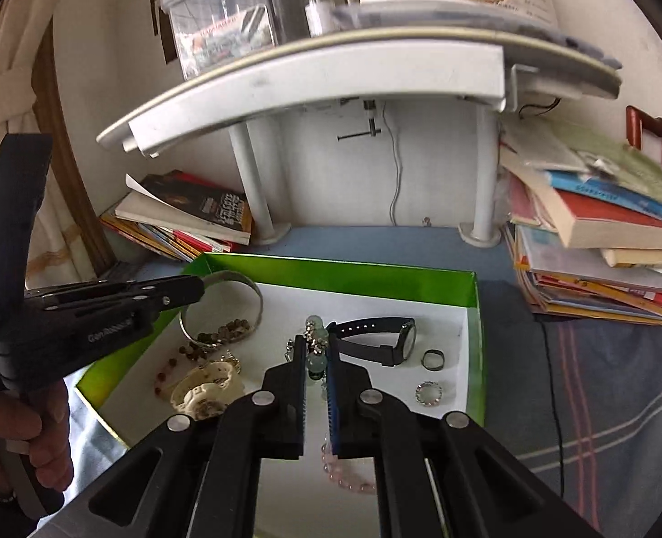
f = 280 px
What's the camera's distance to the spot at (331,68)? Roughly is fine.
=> 4in
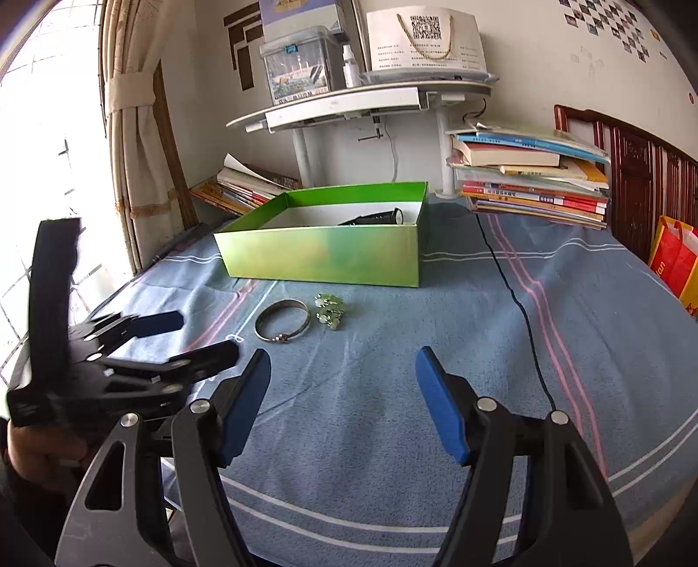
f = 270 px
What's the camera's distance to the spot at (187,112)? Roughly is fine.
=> 22in
